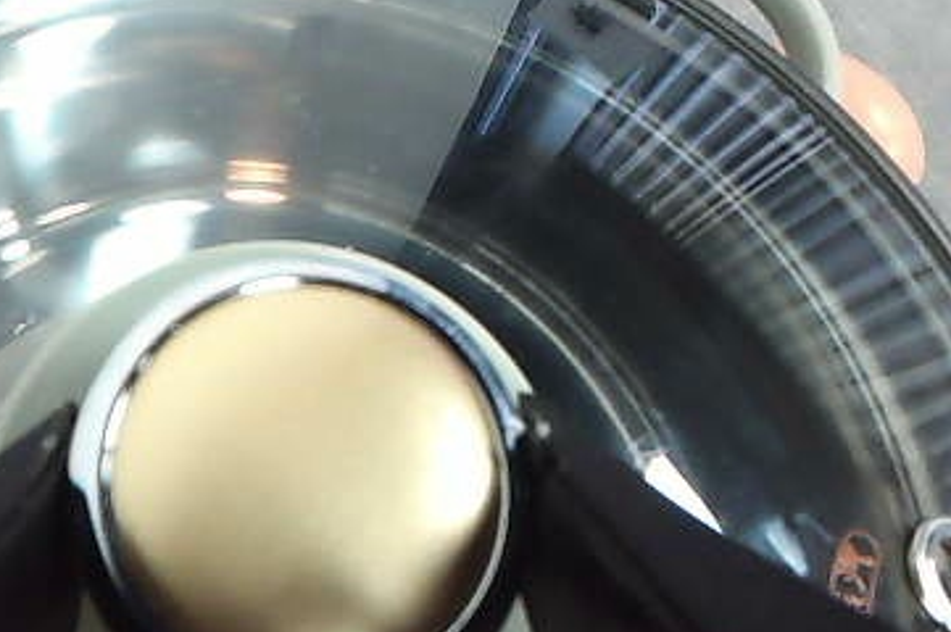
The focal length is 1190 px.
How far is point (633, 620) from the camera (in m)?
0.090
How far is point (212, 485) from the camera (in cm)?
10.6
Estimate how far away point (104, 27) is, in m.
0.222
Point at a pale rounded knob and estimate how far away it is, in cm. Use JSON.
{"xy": [312, 475], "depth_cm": 10.6}
